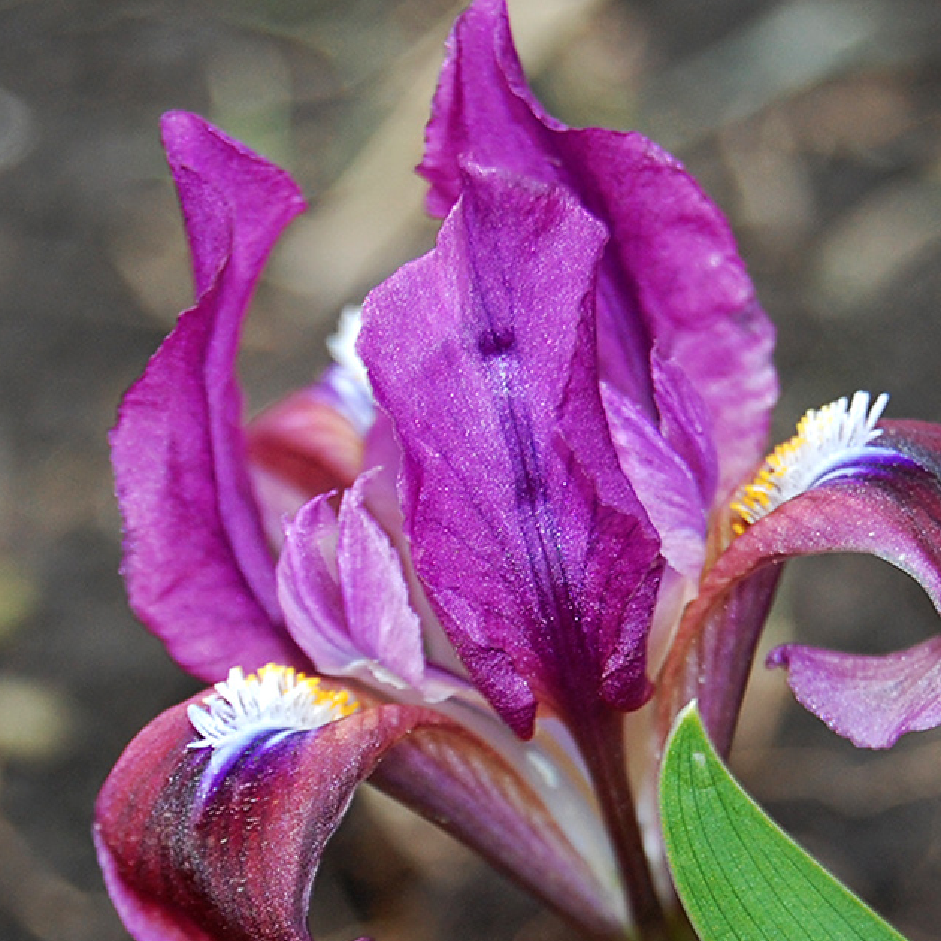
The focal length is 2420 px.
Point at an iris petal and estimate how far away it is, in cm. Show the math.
Position in the image: (514, 454)
Edges: (469, 176), (566, 722)
Span in pixels = √((566 - 469)² + (722 - 176)²) = 555 px
Physical span ≈ 3.3 cm
Depth = focal length · physical span / span in pixels = 2420 · 3.3 / 555 = 14.4 cm
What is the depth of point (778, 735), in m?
0.26
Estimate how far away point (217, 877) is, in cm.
14.4
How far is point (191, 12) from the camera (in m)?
0.34
